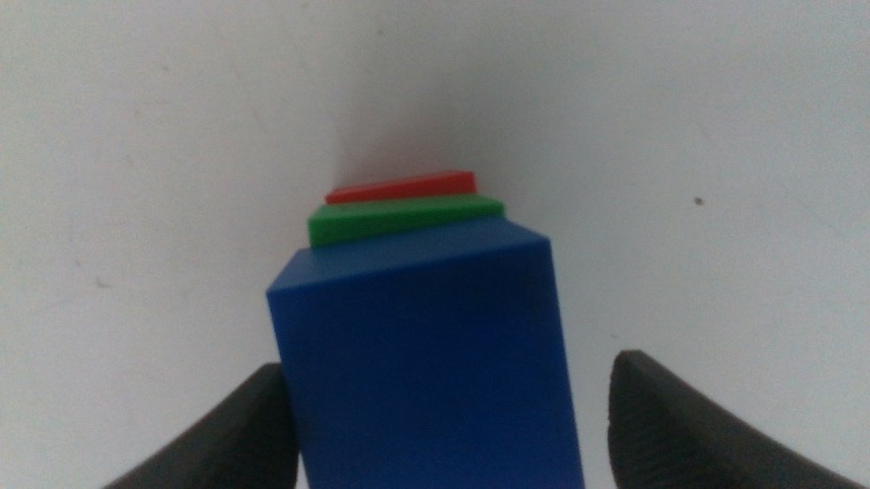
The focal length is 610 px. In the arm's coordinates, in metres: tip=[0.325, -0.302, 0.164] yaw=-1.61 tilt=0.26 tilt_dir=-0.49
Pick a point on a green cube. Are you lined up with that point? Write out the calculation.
Green cube: at (405, 216)
Spot straight below the gripper: (461, 395)
Gap right in the image ≈ -0.004 m
Gap up in the image ≈ 0.029 m
Image right, in the arm's axes = (cos(yaw), sin(yaw)) = (cos(-1.61), sin(-1.61)) = (-0.039, -0.999)
Image up, in the arm's axes = (-sin(yaw), cos(yaw)) = (0.999, -0.039)
Move = gap right × image right + gap up × image up = -0.004 × (-0.039, -0.999) + 0.029 × (0.999, -0.039) = (0.029, 0.003) m
Target = tip + move = (0.325, -0.302) + (0.029, 0.003) = (0.354, -0.299) m
Length of the move = √(0.029² + 0.003²) = 0.029 m
Lined up (within 0.02 m)? 0.029 ≥ 0.02, so no
